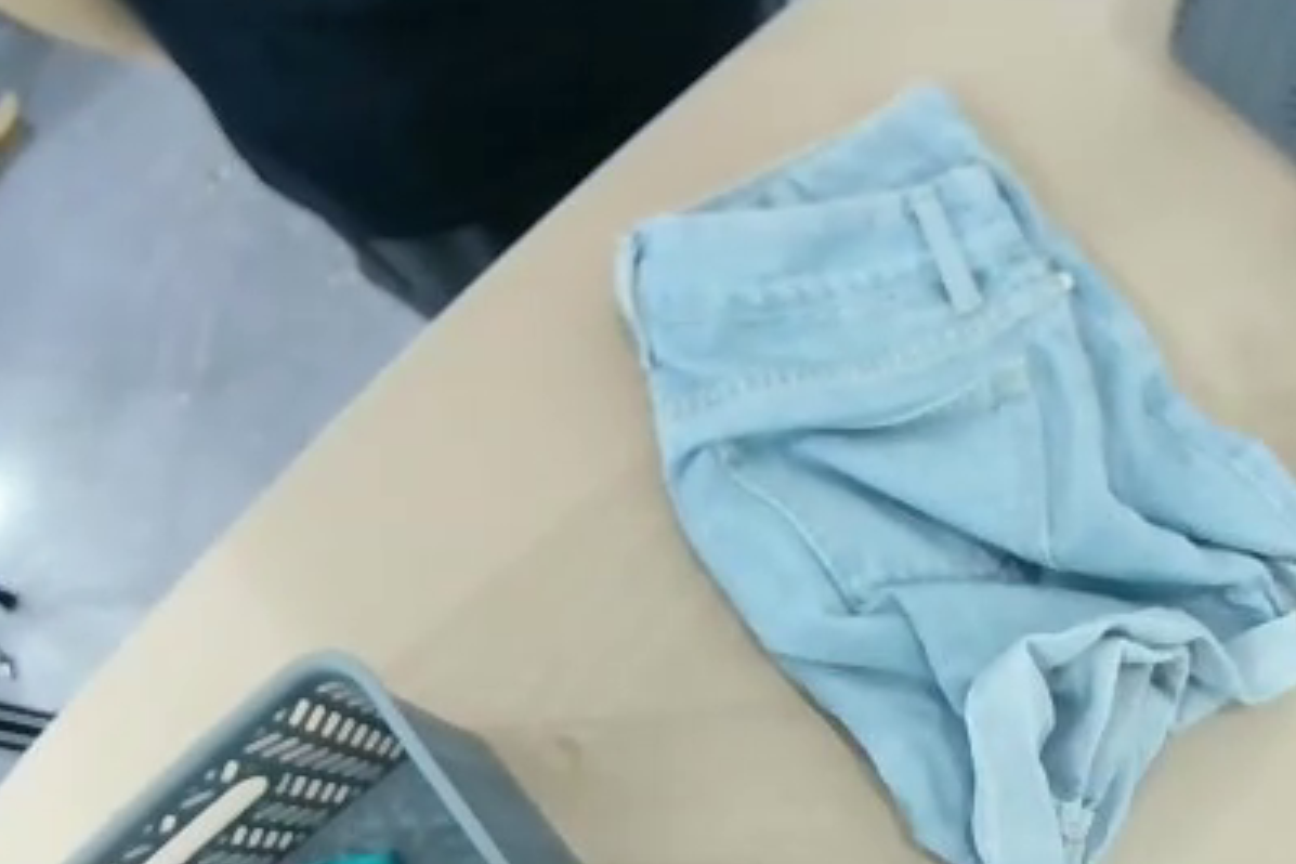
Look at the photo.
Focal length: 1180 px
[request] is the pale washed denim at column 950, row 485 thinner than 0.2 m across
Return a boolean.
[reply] false
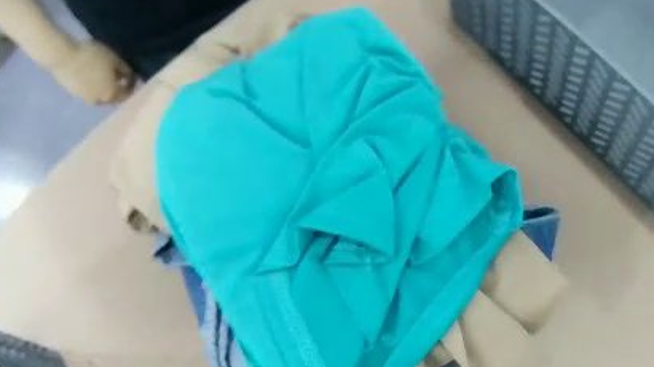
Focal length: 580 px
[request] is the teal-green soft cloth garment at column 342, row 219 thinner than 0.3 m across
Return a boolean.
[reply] true
